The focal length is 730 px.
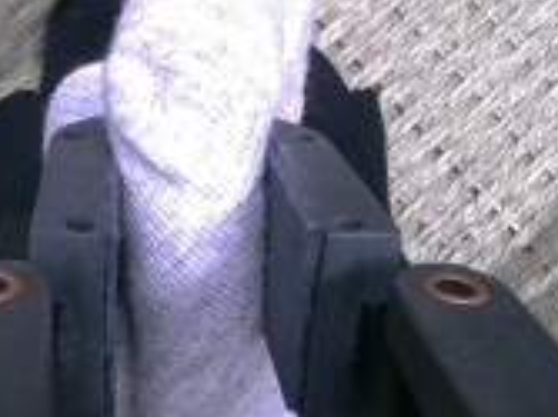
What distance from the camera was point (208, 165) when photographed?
10.0cm

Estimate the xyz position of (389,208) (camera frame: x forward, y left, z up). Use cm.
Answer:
(26.5, -3.7, 0.0)

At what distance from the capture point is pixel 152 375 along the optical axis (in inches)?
4.26

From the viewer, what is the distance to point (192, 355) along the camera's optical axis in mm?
105

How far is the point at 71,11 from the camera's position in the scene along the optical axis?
0.771ft

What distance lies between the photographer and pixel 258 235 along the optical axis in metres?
0.106

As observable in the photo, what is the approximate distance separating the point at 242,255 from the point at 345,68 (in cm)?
18.0

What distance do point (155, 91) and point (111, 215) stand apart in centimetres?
2.3

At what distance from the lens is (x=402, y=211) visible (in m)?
0.272

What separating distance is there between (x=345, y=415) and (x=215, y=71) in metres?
0.049

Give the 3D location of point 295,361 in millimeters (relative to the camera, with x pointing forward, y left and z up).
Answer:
(93, -2, -19)

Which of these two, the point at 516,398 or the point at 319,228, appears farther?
the point at 319,228

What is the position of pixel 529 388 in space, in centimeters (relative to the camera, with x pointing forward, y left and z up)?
(6.7, -2.0, -1.5)

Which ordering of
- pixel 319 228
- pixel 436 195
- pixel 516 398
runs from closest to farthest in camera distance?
pixel 516 398, pixel 319 228, pixel 436 195

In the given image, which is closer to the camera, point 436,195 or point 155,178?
point 155,178

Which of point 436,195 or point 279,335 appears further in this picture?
point 436,195

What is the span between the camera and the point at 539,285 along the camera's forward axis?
0.281 m

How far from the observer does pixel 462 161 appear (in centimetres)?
27.9

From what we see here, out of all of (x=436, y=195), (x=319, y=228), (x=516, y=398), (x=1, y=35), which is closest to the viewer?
(x=516, y=398)

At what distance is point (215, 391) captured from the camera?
0.364ft

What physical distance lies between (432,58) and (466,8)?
0.077 feet

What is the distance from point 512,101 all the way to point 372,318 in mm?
218
